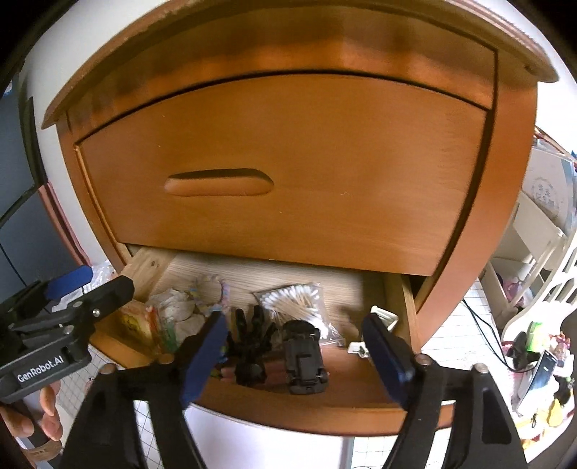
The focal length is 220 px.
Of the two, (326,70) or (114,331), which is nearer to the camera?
(326,70)

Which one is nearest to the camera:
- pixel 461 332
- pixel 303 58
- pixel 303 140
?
pixel 303 58

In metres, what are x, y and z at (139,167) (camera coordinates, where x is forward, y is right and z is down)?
(0.161, -0.139, -0.075)

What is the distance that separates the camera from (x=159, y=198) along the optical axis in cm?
18.1

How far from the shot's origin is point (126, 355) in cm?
13.0

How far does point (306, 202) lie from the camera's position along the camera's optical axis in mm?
160

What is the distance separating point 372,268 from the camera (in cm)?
18.9

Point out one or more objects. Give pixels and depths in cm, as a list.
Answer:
- black toy car (305,357): 17.3 cm
- drawer (361,397): 16.7 cm
- cotton swabs (296,301): 25.6 cm

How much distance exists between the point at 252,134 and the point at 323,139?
0.046 metres

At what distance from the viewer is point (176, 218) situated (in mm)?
194

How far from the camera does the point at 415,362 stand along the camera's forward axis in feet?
0.223

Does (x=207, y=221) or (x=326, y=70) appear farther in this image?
(x=207, y=221)

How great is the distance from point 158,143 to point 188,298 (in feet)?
0.654

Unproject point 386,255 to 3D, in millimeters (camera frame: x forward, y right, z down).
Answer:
(176, 81, 5)

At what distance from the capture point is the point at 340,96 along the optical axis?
105 mm

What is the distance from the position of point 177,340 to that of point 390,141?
0.895ft

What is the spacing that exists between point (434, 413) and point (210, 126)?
0.613 ft

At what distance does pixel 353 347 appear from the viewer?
207 millimetres
